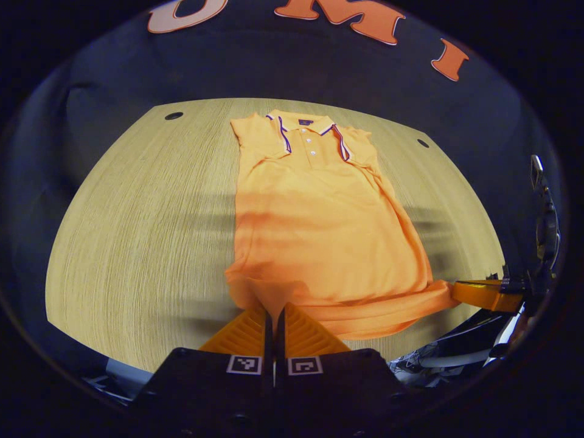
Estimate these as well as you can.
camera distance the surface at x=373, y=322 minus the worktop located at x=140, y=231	-4 centimeters
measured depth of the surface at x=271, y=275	22 centimeters
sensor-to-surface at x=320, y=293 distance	21 centimeters
